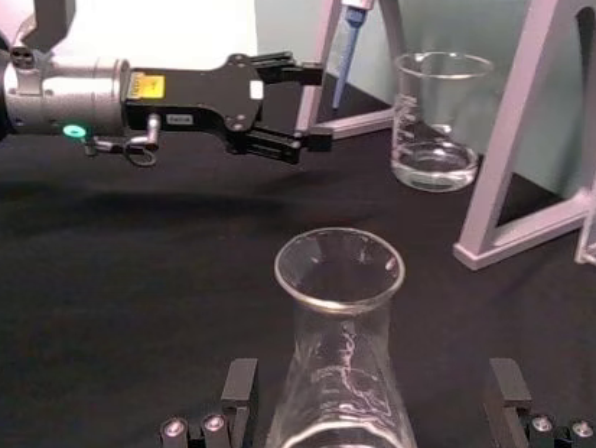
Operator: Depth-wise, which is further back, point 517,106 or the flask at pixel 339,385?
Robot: point 517,106
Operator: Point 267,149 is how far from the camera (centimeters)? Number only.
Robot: 41.0
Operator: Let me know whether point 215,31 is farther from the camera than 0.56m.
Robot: yes
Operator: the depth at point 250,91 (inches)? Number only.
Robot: 16.5
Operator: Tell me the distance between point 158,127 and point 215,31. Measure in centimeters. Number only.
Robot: 72.8
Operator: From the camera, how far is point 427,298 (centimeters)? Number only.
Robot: 40.8
